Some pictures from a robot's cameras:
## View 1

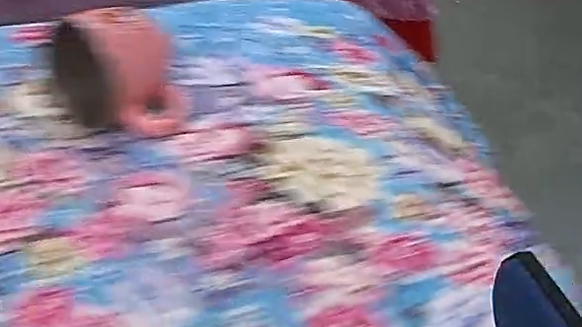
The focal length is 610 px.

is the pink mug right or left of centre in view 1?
Left.
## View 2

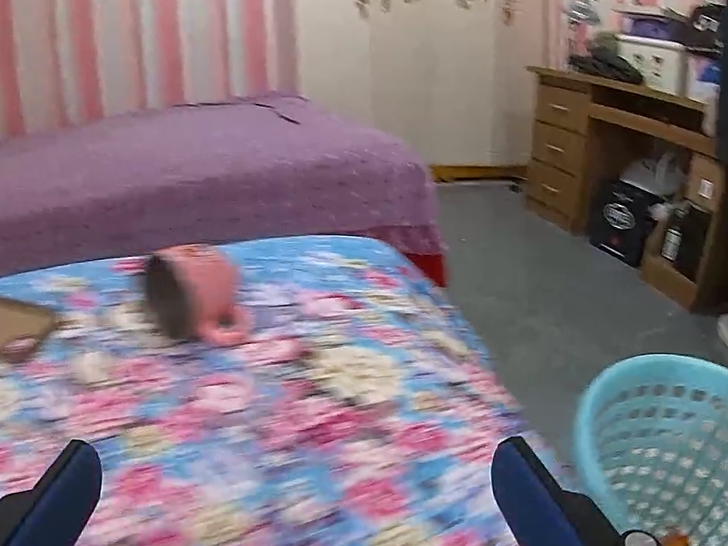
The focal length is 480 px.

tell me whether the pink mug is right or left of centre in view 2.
Left.
